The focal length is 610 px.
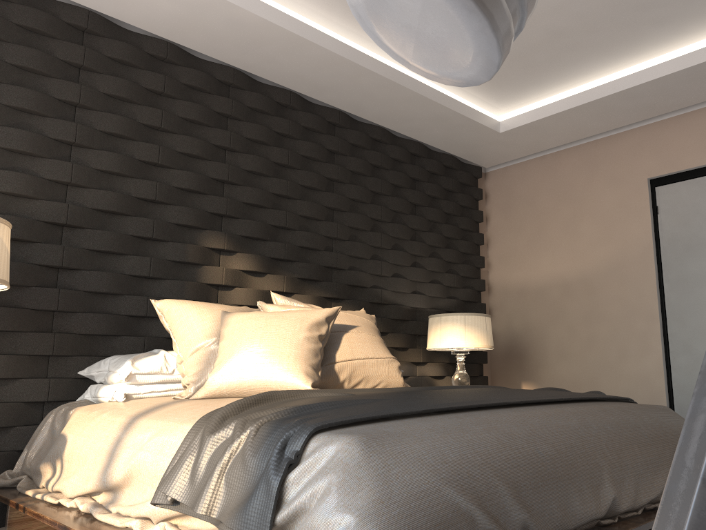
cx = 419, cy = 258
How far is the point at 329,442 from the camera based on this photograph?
1.34 m

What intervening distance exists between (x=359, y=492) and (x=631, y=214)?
3.74 meters

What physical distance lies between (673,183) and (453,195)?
1.68m

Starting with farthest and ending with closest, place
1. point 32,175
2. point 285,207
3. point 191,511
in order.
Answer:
point 285,207 → point 32,175 → point 191,511

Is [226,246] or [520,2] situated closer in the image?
[520,2]

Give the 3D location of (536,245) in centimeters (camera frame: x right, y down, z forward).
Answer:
(96, -11, 499)

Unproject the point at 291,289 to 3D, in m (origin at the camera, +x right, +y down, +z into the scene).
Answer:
(-0.77, 0.18, 3.68)

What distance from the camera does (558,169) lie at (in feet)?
16.2

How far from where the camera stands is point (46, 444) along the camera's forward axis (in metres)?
2.46

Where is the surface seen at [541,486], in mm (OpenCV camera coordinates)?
(301, 562, 1501)

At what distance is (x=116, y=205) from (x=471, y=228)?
9.32 ft

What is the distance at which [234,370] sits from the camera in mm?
2269

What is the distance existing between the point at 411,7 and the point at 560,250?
4.75 meters

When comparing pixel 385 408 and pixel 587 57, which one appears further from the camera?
pixel 587 57

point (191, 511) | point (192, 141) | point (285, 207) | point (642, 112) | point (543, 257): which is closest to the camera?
point (191, 511)

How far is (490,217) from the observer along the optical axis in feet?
17.6

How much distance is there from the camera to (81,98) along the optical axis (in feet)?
9.60

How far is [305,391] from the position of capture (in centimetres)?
204

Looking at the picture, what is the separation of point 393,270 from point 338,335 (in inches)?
68.6

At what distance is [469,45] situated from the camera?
211mm

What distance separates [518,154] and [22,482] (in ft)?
13.0

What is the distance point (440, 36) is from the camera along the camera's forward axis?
214 mm

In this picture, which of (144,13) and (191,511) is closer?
(191,511)
